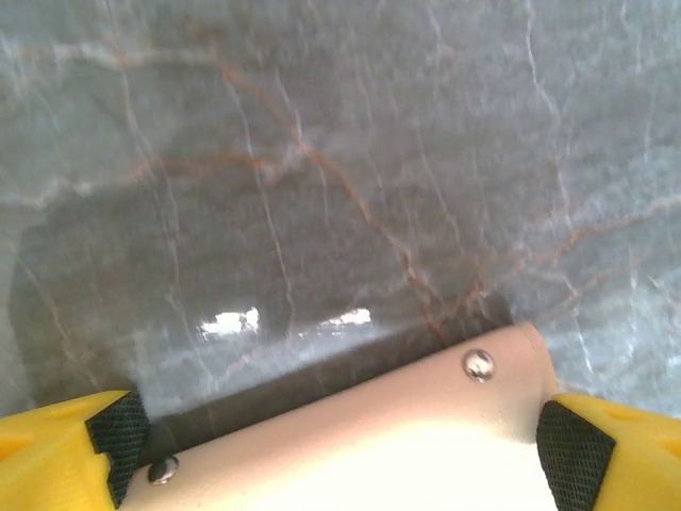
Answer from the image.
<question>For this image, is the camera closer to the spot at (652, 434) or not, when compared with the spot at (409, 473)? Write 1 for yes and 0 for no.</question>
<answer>1</answer>
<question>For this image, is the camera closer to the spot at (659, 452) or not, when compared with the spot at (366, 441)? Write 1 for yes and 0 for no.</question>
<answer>1</answer>
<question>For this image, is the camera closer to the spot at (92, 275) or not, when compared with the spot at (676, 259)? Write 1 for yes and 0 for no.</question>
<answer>1</answer>
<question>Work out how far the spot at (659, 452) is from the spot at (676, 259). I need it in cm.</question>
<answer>around 6.2 cm</answer>
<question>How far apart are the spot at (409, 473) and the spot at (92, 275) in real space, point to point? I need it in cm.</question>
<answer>around 7.9 cm</answer>
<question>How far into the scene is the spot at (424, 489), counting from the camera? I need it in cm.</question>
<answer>around 9.7 cm</answer>
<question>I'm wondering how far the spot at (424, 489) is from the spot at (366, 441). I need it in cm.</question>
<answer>around 2.2 cm</answer>
